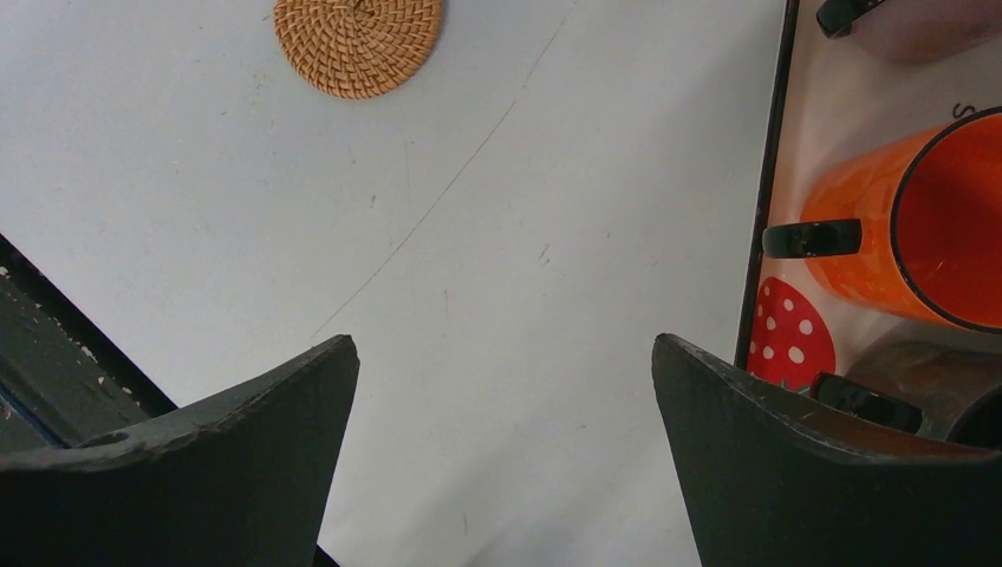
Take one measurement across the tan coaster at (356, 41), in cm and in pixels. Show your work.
True span ≈ 9.0 cm
Edges: (282, 49), (430, 49)
Apparent span = 430 - 282 = 148 px
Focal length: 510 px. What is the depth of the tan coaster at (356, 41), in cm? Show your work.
Depth = focal length · true span / apparent span = 510 · 9.0 / 148 = 31.0 cm
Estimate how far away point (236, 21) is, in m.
0.304
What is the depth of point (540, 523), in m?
0.306
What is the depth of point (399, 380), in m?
0.308
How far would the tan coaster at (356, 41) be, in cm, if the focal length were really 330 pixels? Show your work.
Depth = focal length · true span / apparent span = 330 · 9.0 / 148 = 20.1 cm
